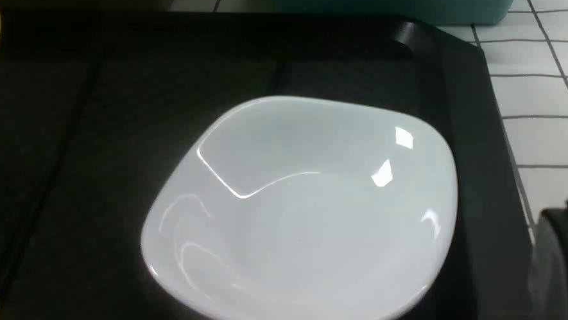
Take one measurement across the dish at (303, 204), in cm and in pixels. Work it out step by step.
Physical size ≈ 13.6 cm
Edge pixels: (151, 207), (457, 207)
Apparent size = 457 − 151 = 306 px
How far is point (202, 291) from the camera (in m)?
0.23
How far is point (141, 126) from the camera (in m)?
0.34
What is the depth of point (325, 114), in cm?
30.5
